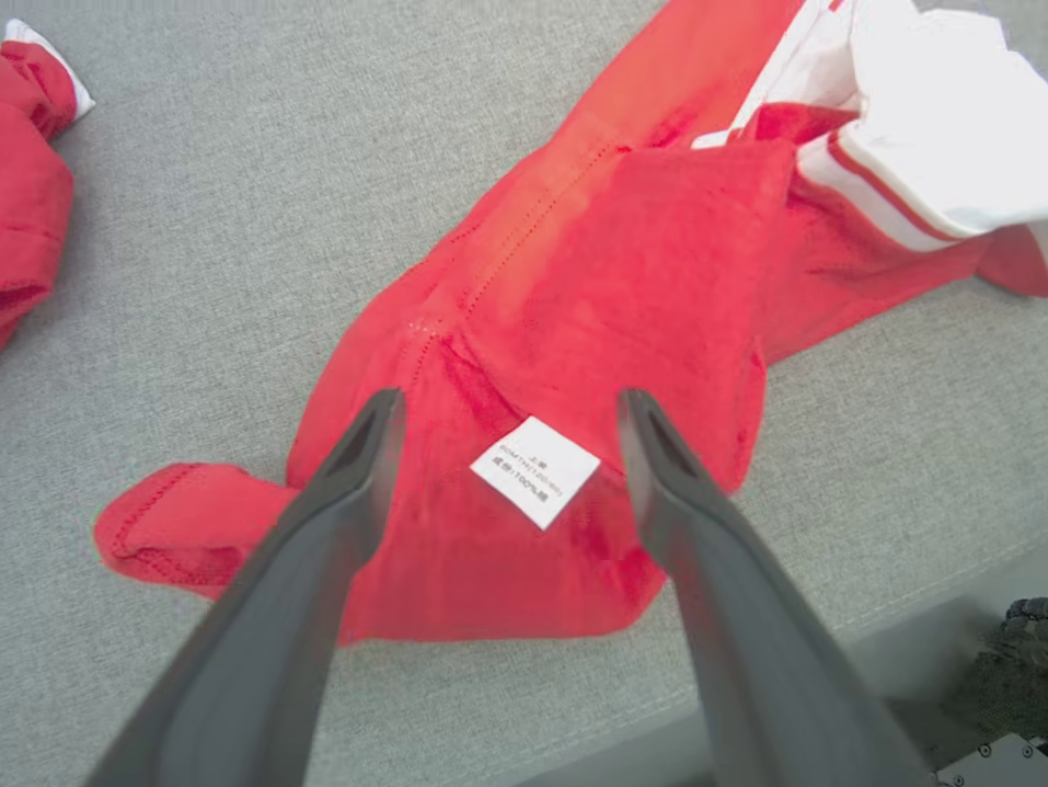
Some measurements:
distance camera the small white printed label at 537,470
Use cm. Somewhere near 15.0 cm.
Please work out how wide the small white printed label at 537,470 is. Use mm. Approximately 26 mm.
